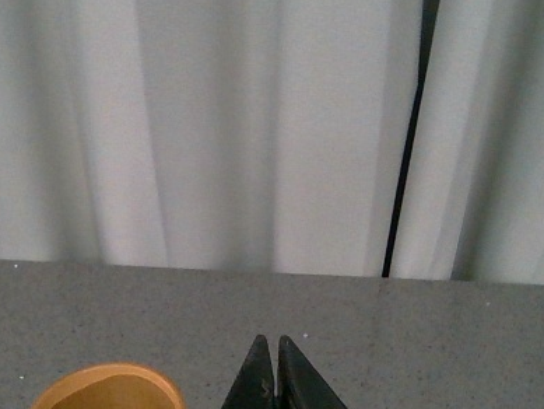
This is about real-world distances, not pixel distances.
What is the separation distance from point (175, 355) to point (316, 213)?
0.207m

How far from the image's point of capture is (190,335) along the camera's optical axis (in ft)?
1.730

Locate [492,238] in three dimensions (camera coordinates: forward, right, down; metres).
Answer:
(0.639, 0.241, 0.038)

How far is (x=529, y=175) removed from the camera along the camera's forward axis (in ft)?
1.932

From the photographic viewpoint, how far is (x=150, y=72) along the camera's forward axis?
508mm

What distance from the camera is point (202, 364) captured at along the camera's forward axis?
49.2cm

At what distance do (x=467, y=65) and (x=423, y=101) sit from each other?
0.193 ft

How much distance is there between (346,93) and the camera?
524 millimetres

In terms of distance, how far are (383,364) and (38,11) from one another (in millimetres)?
463

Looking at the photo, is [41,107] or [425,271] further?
[425,271]

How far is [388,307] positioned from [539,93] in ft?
0.820

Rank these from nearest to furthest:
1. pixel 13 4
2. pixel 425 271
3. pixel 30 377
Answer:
pixel 30 377
pixel 13 4
pixel 425 271

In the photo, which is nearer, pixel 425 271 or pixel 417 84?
pixel 417 84

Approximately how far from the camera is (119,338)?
51.7cm

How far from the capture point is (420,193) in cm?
58.9

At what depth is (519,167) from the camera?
593 millimetres

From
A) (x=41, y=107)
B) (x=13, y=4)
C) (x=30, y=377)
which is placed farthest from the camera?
(x=41, y=107)

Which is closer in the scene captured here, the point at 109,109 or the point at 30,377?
the point at 30,377

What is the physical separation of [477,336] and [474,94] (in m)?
0.227

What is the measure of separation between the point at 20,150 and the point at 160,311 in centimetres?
22.4

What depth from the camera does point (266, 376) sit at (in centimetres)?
8.6

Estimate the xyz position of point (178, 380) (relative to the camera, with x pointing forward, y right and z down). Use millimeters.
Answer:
(475, -82, 153)

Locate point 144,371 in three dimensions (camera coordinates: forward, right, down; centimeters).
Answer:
(30.0, -7.1, 9.3)
